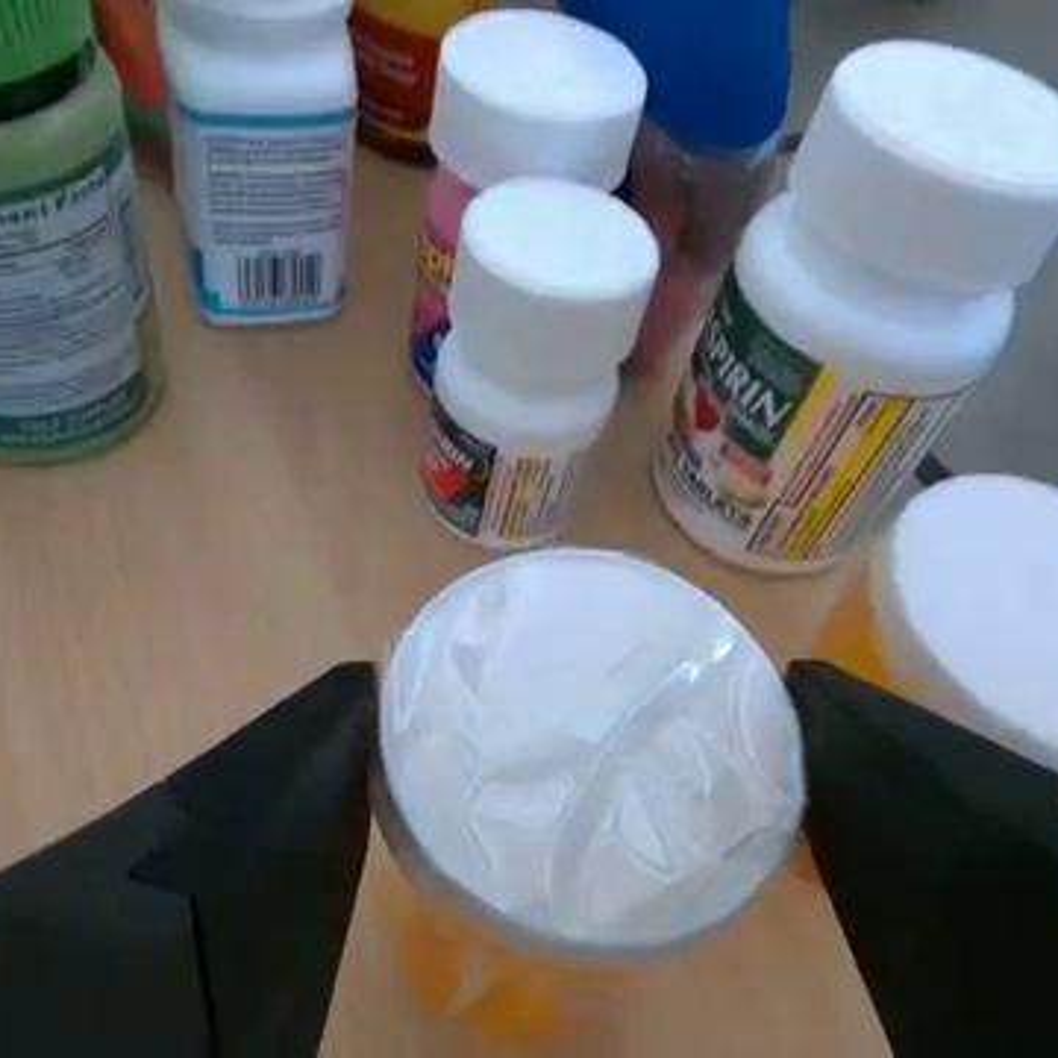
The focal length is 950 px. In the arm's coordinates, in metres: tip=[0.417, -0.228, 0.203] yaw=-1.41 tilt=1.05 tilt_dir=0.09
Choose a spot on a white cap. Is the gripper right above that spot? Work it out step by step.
White cap: at (947, 160)
Spot straight below the gripper: (578, 695)
Error right in the picture ≈ 0.051 m
Error up in the picture ≈ 0.071 m
Picture right, in the arm's axes = (cos(yaw), sin(yaw)) = (cos(-1.41), sin(-1.41)) = (0.160, -0.987)
Picture up, in the arm's axes = (-sin(yaw), cos(yaw)) = (0.987, 0.160)
Move = error right × picture right + error up × picture up = 0.051 × (0.160, -0.987) + 0.071 × (0.987, 0.160) = (0.078, -0.039) m
Goal = tip + move = (0.417, -0.228) + (0.078, -0.039) = (0.495, -0.267) m
Length of the move = √(0.078² + (-0.039)²) = 0.087 m
Lined up (within 0.02 m)? 0.087 ≥ 0.02, so no
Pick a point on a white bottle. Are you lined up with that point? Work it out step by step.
White bottle: at (257, 54)
Spot straight below the gripper: (578, 695)
Error right in the picture ≈ -0.055 m
Error up in the picture ≈ 0.127 m
Picture right, in the arm's axes = (cos(yaw), sin(yaw)) = (cos(-1.41), sin(-1.41)) = (0.160, -0.987)
Picture up, in the arm's axes = (-sin(yaw), cos(yaw)) = (0.987, 0.160)
Move = error right × picture right + error up × picture up = -0.055 × (0.160, -0.987) + 0.127 × (0.987, 0.160) = (0.117, 0.075) m
Goal = tip + move = (0.417, -0.228) + (0.117, 0.075) = (0.534, -0.153) m
Length of the move = √(0.117² + 0.075²) = 0.139 m
Lined up (within 0.02 m)? 0.139 ≥ 0.02, so no
